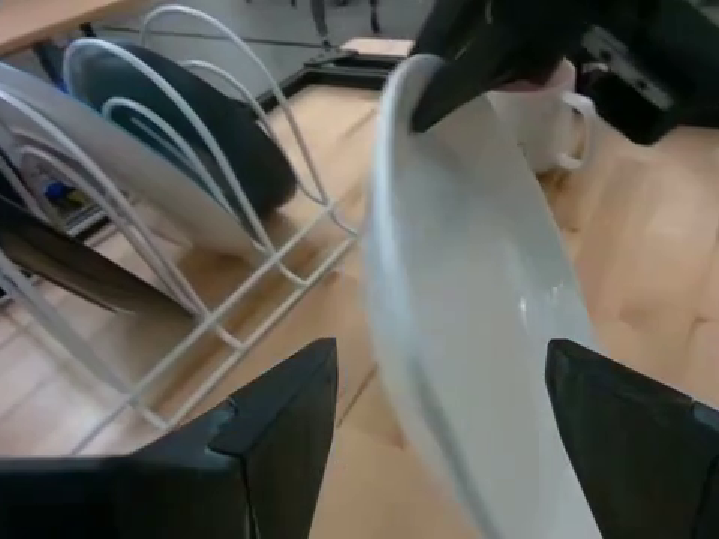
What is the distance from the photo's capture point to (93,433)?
33.3 cm

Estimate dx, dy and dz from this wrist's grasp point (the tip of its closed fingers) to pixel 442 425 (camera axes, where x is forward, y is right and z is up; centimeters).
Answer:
(0.9, 0.1, -1.8)

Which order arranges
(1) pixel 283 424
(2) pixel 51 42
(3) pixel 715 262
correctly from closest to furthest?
(1) pixel 283 424 → (3) pixel 715 262 → (2) pixel 51 42

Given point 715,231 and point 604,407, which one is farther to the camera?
point 715,231

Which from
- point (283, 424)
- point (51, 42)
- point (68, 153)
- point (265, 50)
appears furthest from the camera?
point (265, 50)

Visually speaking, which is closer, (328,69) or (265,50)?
(328,69)

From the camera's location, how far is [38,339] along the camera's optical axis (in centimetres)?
41.5

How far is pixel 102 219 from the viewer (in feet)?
1.725

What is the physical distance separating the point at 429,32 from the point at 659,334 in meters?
0.242

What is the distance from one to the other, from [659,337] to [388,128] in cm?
25.1

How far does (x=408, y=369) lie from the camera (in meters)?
0.123

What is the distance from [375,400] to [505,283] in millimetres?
119

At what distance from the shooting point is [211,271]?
1.437 feet

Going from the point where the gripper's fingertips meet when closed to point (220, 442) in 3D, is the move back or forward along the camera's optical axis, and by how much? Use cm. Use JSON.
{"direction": "back", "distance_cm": 4.6}

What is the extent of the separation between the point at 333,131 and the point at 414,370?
518 millimetres

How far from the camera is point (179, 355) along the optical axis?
360mm

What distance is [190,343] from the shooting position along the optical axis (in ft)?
1.220

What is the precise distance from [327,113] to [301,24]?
368.1cm

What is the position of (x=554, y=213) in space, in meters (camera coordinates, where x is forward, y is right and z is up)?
(0.409, 0.170, 0.049)

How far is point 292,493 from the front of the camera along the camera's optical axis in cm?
7.7

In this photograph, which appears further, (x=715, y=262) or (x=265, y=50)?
(x=265, y=50)

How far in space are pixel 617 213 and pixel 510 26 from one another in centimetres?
26.0

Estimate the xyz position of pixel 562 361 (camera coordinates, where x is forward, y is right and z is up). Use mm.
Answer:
(94, 41, -18)

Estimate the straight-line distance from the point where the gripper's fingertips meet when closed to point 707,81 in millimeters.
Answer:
171

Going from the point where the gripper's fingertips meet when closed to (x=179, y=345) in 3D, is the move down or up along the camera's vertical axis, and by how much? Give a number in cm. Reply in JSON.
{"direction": "down", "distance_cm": 3.8}

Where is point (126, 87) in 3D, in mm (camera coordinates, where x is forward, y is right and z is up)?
(365, -168, 132)

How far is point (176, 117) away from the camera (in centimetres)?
35.8
